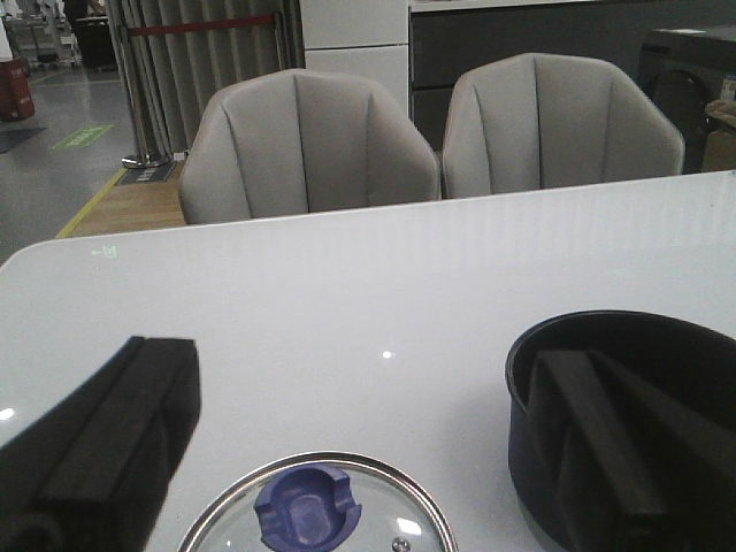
Input: dist the point at (620,79) to the point at (453,414)?
[A] 197.9 cm [B] 95.6 cm
Output: B
Input: Need depth of the point at (453,414) from the camera.
[A] 80.2 cm [B] 45.3 cm
Output: B
Input: I'd like the distance from the camera to the point at (447,167).
[A] 107.1 cm [B] 69.7 cm [C] 45.4 cm [D] 29.5 cm
Output: A
Input: Which sits in front relative to the camera, the point at (633,225) or the point at (35,472)?
[A] the point at (633,225) [B] the point at (35,472)
Output: B
Input: Range to the point at (396,527)?
[A] 84.9 cm [B] 36.5 cm [C] 55.7 cm
Output: B
Input: At what distance from the camera does the point at (137,495) appear?
[A] 18.7 cm [B] 11.9 cm [C] 4.8 cm [D] 7.5 cm
Output: D
